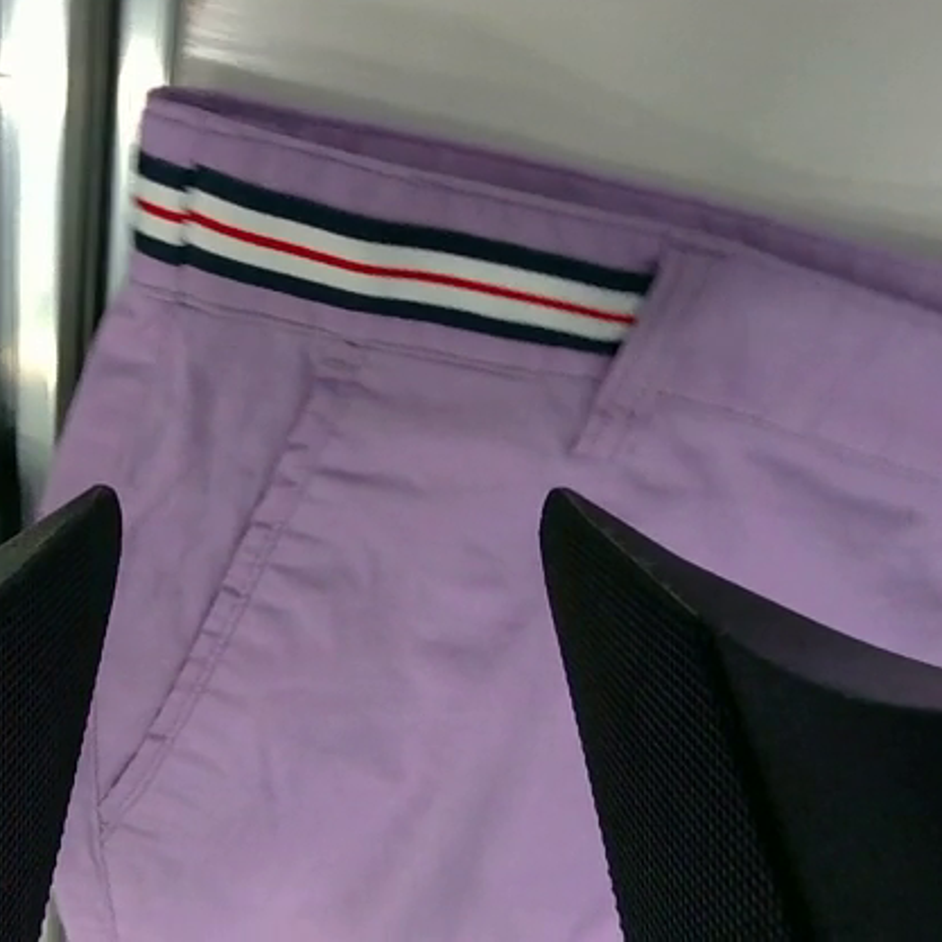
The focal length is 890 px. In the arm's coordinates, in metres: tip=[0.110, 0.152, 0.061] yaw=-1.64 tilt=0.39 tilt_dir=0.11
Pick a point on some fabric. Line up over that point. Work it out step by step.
Fabric: pixel (378, 337)
Spot straight below the gripper: (344, 391)
Error right in the image ≈ 0.007 m
Error up in the image ≈ 0.013 m
Image right, in the arm's axes = (cos(yaw), sin(yaw)) = (cos(-1.64), sin(-1.64)) = (-0.069, -0.998)
Image up, in the arm's axes = (-sin(yaw), cos(yaw)) = (0.998, -0.069)
Move = error right * image right + error up * image up = 0.007 * (-0.069, -0.998) + 0.013 * (0.998, -0.069) = (0.012, -0.008) m
Target = tip + move = (0.110, 0.152) + (0.012, -0.008) = (0.122, 0.144) m
Distance to move = sqrt(0.012^2 + (-0.008)^2) = 0.014 m
Lined up before the move (within 0.02 m)? 0.014 < 0.02, so yes
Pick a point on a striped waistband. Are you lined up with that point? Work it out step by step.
Striped waistband: pixel (206, 220)
Spot straight below the gripper: (344, 391)
Error right in the image ≈ -0.026 m
Error up in the image ≈ 0.037 m
Image right, in the arm's axes = (cos(yaw), sin(yaw)) = (cos(-1.64), sin(-1.64)) = (-0.069, -0.998)
Image up, in the arm's axes = (-sin(yaw), cos(yaw)) = (0.998, -0.069)
Move = error right * image right + error up * image up = -0.026 * (-0.069, -0.998) + 0.037 * (0.998, -0.069) = (0.039, 0.023) m
Target = tip + move = (0.110, 0.152) + (0.039, 0.023) = (0.149, 0.175) m
Distance to move = sqrt(0.039^2 + 0.023^2) = 0.045 m
Lined up (within 0.02 m)? 0.045 >= 0.02, so no
